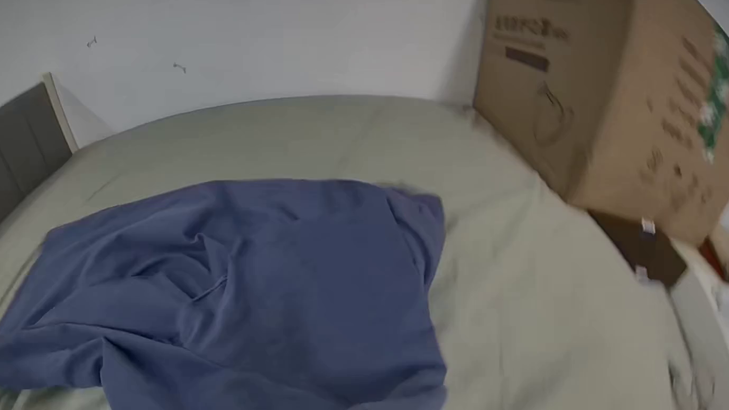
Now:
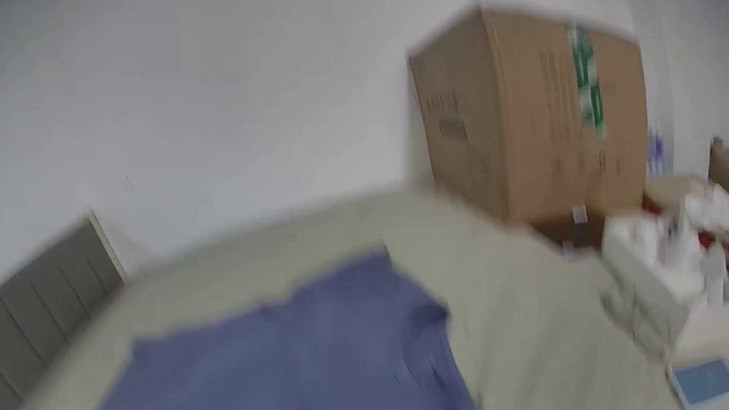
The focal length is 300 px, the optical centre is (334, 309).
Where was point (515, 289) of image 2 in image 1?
[578, 310]
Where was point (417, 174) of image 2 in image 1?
[454, 100]
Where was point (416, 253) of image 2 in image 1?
[439, 194]
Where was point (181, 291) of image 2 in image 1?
[114, 176]
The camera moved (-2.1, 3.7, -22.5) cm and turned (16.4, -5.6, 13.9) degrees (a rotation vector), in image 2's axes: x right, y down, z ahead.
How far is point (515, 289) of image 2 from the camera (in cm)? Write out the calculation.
Same point in image 1: (578, 310)
Lens distortion: too large to triangulate
Depth ≈ 45.2 cm
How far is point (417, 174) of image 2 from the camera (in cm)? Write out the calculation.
Same point in image 1: (454, 100)
Lens distortion: too large to triangulate
Depth ≈ 110.4 cm
